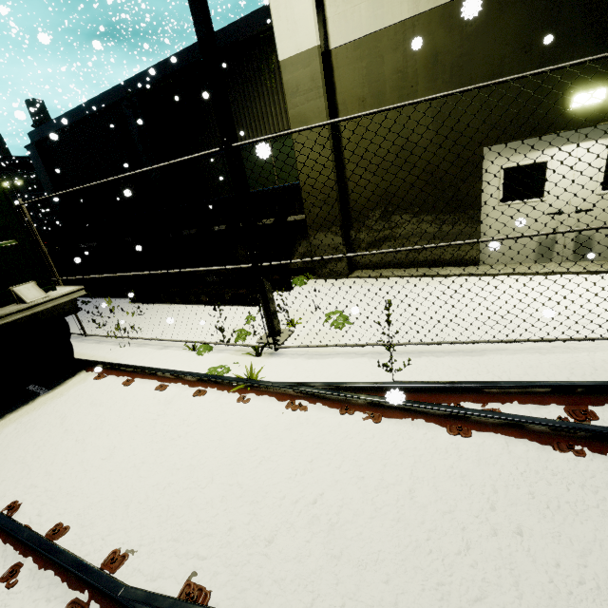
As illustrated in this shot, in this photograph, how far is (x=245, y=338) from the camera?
5.63m

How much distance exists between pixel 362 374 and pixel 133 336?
5.52 meters

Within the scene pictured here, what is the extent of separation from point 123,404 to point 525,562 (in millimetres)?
4419

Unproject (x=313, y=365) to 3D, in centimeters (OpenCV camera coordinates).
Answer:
(13, 85, 422)

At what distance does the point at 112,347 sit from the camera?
6.15 m

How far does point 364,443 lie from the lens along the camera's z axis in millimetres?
2816

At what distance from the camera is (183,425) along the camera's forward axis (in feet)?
11.5

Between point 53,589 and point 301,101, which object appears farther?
point 301,101

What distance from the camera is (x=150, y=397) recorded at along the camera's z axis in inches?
162

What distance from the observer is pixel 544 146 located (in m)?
5.77

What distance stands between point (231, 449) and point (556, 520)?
8.54 ft

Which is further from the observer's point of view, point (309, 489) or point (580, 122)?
point (580, 122)

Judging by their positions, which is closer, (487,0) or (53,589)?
(53,589)

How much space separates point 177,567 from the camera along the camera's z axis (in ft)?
6.97

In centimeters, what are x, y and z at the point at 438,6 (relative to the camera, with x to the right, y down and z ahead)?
(247, -548, 559)

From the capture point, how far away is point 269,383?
3652 mm

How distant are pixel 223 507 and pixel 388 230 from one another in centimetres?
678

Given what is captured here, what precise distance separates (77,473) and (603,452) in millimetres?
4708

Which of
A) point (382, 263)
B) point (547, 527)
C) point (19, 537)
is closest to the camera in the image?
point (547, 527)

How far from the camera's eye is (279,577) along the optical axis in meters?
1.95

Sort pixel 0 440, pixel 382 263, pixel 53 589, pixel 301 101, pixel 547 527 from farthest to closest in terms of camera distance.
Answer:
pixel 382 263 > pixel 301 101 > pixel 0 440 > pixel 53 589 > pixel 547 527

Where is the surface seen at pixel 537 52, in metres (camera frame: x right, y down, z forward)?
(4.05, -4.36, 5.27)

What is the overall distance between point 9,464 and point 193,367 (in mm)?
2185
